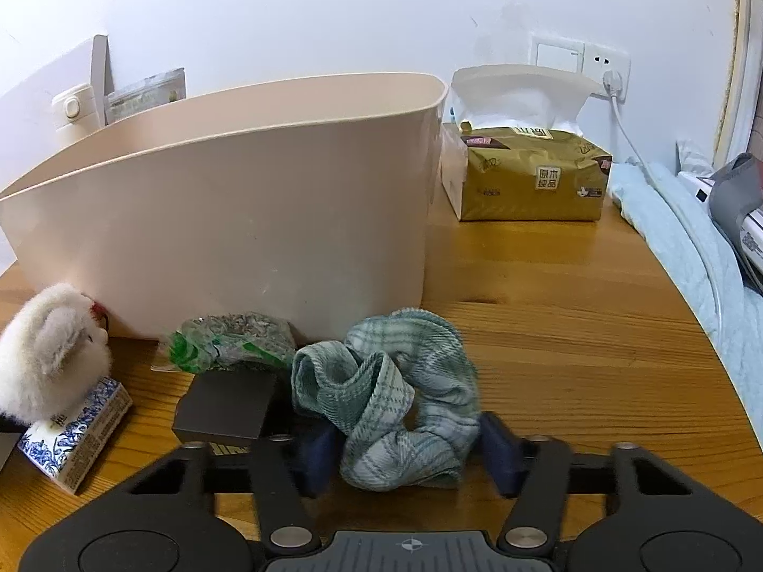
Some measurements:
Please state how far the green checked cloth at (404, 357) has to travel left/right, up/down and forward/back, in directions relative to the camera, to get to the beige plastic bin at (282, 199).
left by 1.8 in / up by 2.3 in / forward by 0.1 in

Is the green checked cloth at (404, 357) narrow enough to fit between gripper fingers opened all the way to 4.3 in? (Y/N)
Y

